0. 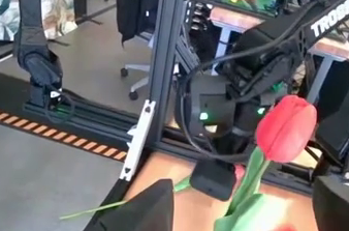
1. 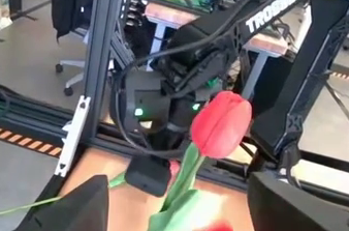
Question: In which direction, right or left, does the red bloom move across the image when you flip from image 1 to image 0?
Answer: right

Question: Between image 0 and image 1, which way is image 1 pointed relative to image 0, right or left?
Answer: right

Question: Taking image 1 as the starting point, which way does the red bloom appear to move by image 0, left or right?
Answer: right

